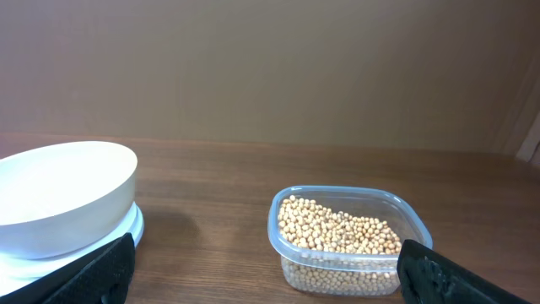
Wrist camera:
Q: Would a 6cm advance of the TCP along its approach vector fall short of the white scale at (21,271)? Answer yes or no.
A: yes
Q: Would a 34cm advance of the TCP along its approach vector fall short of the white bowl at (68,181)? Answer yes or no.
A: no
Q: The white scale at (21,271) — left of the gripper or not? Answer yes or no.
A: yes
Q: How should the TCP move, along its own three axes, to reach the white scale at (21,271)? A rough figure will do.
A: left: 24cm, down: 14cm, forward: 12cm
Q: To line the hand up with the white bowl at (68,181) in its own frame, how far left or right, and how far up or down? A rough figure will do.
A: left: 27cm, down: 12cm
